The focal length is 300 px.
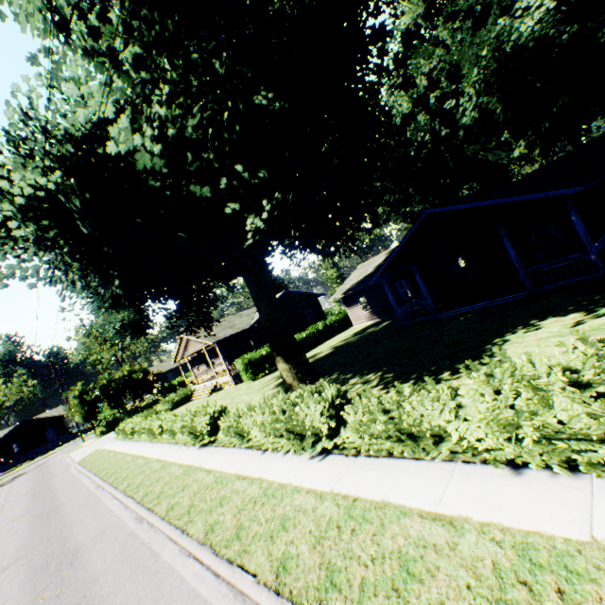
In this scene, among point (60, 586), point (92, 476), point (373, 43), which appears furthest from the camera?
point (92, 476)

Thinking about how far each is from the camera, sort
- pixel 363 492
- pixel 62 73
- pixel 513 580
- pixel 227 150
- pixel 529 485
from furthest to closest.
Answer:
pixel 62 73
pixel 227 150
pixel 363 492
pixel 529 485
pixel 513 580

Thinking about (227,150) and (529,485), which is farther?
(227,150)

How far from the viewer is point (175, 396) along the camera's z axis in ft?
103

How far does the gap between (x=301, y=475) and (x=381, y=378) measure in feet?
18.5

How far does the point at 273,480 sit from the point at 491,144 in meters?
32.3

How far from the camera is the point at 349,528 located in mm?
4879

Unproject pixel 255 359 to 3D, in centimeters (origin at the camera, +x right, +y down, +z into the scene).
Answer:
(-403, 492, 2603)

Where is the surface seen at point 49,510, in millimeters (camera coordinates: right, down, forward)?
(-11932, 9835, 14273)

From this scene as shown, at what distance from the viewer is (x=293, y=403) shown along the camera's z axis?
9.03m

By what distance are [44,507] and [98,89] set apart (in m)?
19.3

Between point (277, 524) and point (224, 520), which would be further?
point (224, 520)

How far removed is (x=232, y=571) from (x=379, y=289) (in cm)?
2403

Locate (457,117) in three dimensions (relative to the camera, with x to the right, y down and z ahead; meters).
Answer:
(12.64, -15.11, 24.73)

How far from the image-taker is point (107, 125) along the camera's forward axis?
11359 mm

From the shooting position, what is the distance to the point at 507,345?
9523 mm

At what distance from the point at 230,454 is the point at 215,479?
1588 mm

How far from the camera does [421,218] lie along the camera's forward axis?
635 inches

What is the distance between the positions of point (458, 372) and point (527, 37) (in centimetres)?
2191

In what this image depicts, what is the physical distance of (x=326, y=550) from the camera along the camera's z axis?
15.3 ft

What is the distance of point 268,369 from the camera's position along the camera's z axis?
2678cm

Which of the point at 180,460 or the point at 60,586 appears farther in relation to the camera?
the point at 180,460

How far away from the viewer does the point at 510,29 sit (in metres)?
18.1
